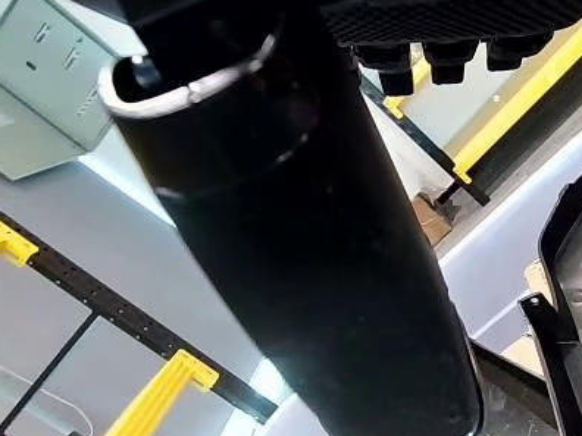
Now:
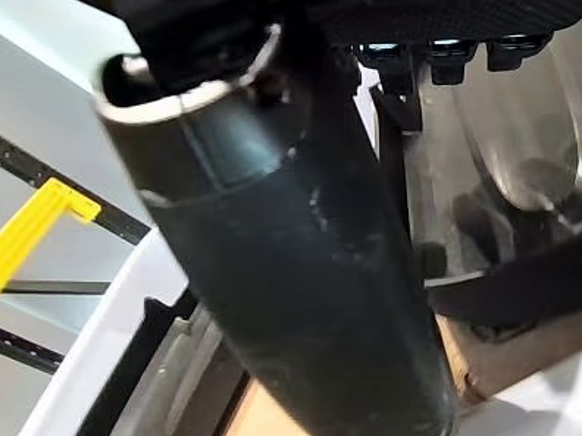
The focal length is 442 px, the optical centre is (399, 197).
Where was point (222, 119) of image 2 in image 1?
moved
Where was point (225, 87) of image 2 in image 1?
moved
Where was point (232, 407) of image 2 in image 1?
out of view
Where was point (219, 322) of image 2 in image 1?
on the gripper
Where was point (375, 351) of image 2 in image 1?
on the gripper
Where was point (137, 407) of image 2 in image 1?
out of view
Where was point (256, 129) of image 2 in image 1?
moved
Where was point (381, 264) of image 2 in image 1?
on the gripper
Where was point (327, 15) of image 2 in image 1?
on the gripper
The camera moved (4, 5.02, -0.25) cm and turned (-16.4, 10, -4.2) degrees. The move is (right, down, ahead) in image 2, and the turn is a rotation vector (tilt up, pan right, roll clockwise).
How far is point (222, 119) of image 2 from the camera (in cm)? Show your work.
Same point in image 1: it moved, so can't triangulate
Estimated depth ≈ 5.1 cm
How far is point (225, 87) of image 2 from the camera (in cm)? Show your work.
Same point in image 1: it moved, so can't triangulate
Estimated depth ≈ 5.1 cm
